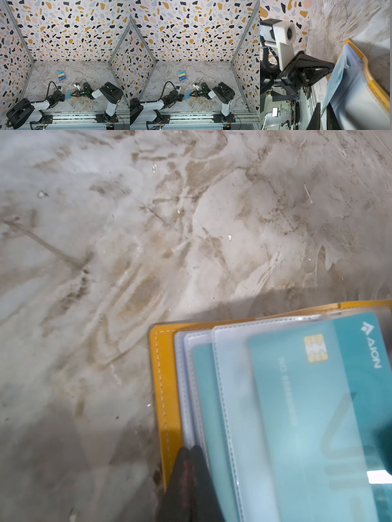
[request] Please check if the fingers are aligned to the card holder at pixel x=165, y=384 within 0.016 m.
[reply] no
[request] Should the TCP slide left or right to align with the teal card at pixel x=372, y=401?
[reply] right
[request] Would the gripper still be short of the card holder at pixel x=165, y=384 after advancing 0.03 m in the direction it points?
[reply] no
